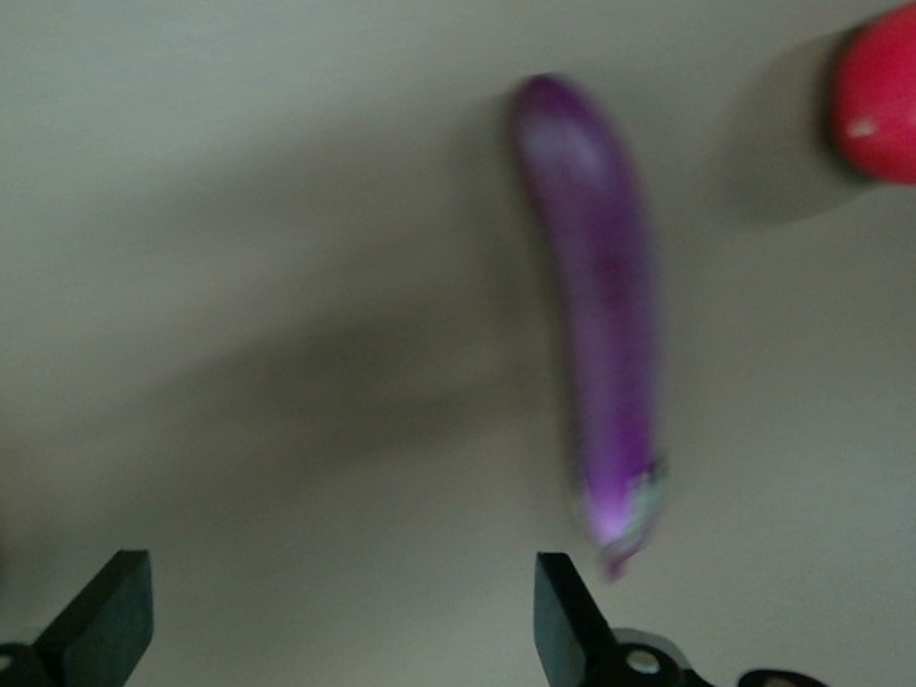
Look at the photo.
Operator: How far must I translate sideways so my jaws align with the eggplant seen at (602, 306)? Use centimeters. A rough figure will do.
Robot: Right 10 cm.
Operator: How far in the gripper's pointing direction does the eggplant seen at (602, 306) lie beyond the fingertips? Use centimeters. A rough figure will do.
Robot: 11 cm.
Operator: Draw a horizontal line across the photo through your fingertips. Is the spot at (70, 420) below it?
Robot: No.
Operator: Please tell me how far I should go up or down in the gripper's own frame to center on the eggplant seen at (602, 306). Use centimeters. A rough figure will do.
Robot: Up 6 cm.
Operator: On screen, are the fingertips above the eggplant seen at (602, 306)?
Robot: No.
